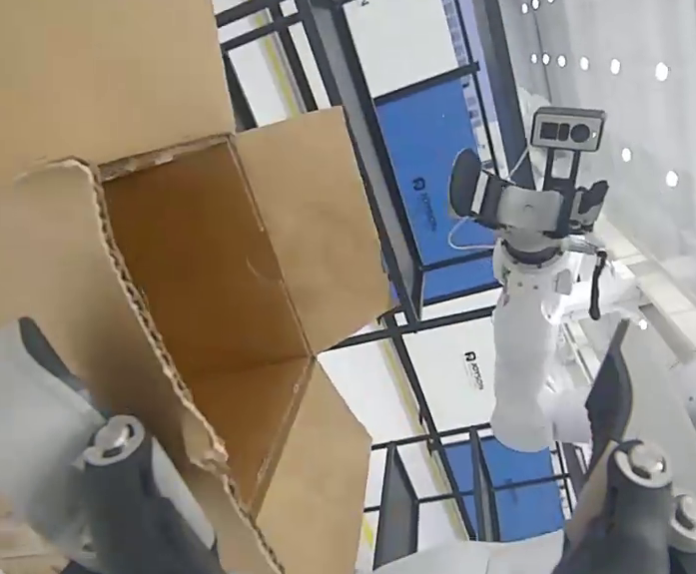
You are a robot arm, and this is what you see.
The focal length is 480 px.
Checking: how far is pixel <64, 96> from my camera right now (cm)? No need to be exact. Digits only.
23
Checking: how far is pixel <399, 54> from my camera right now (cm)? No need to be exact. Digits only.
282
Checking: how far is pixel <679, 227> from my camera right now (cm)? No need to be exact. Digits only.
487
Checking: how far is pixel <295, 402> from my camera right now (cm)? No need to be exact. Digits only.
42
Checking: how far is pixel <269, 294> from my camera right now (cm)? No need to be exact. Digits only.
48
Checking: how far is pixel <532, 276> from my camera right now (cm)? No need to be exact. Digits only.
52
